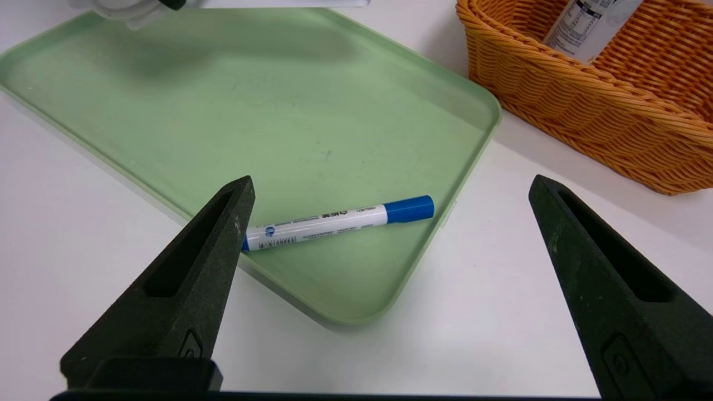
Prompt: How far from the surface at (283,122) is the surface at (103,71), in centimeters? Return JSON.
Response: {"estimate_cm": 16.9}

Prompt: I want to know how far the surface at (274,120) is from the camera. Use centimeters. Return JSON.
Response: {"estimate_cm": 31.6}

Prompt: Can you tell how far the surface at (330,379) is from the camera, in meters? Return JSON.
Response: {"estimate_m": 0.221}

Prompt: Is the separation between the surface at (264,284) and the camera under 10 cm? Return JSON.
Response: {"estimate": false}

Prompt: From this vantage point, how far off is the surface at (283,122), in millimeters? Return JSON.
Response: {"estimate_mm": 316}

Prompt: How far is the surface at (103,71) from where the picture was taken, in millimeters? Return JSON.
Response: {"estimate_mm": 320}

